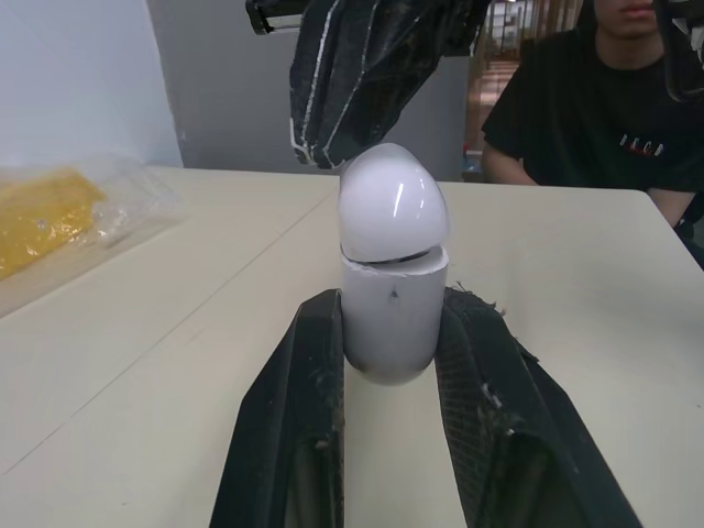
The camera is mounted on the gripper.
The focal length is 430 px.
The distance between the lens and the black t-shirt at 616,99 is 0.805 meters.
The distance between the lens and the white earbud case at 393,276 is 0.074 meters.
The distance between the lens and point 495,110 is 0.893 meters.
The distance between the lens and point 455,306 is 0.079 meters.
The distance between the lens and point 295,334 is 0.076 meters.
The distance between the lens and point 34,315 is 0.362 meters.
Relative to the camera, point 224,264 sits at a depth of 0.418 meters.
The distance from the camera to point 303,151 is 0.080 meters.
